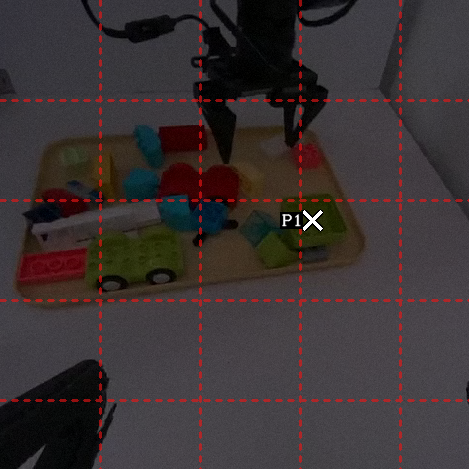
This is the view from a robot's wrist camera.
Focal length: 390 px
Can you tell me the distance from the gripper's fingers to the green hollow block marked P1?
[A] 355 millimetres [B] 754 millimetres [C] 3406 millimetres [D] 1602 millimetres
A
